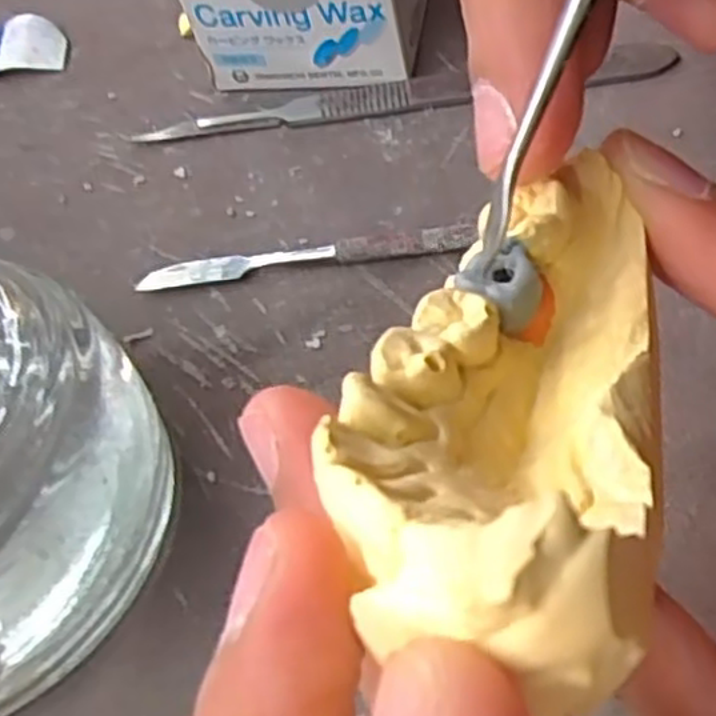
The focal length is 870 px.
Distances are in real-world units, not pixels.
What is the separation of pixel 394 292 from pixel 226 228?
47mm

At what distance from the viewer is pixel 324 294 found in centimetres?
19.3

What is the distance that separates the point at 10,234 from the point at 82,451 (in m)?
0.088

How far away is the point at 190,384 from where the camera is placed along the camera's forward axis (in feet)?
0.610

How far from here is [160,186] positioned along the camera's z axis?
8.81 inches

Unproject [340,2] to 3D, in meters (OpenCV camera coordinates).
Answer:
(-0.004, -0.087, 0.208)

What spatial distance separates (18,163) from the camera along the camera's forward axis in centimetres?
23.8

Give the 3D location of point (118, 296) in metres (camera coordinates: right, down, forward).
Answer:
(-0.052, -0.014, 0.203)

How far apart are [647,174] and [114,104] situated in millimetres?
188

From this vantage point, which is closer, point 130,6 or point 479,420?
point 479,420

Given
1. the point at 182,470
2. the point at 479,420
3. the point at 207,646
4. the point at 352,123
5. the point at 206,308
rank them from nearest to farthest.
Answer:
the point at 479,420 → the point at 207,646 → the point at 182,470 → the point at 206,308 → the point at 352,123

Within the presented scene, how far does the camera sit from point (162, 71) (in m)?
0.251

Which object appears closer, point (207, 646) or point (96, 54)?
point (207, 646)

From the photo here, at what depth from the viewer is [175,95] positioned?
24.4 cm

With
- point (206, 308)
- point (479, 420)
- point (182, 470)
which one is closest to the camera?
point (479, 420)

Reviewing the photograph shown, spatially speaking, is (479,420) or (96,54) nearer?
(479,420)

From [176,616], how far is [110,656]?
12 mm

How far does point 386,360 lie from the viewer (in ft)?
0.253

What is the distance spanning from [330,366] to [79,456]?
0.163ft

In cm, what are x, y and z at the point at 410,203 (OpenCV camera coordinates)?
(1.3, -3.7, 20.4)

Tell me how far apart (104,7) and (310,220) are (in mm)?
121

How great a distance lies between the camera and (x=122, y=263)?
8.28 inches

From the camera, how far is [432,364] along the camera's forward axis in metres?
0.077
